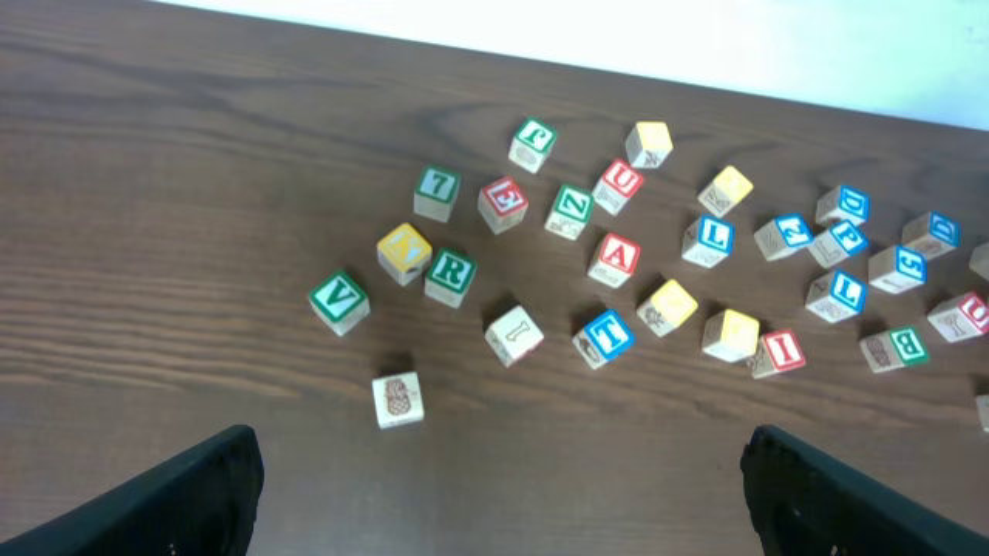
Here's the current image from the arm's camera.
**Question:** What's the camera depth reading for the plain cube located at (399, 410)?
[A] 608 mm
[B] 2072 mm
[C] 329 mm
[D] 1122 mm
**Answer:** [C] 329 mm

**Question:** What's the depth of the yellow-faced cube located at (404, 247) in this frame?
[A] 904 mm
[B] 581 mm
[C] 1406 mm
[D] 374 mm
**Answer:** [D] 374 mm

**Question:** Exceeds 12 mm in width: the plain cube located at (399, 410)?
[A] Yes
[B] No
**Answer:** [A] Yes

**Question:** What would you say the width of the yellow-faced cube located at (404, 247) is?
[A] 59 mm
[B] 37 mm
**Answer:** [B] 37 mm

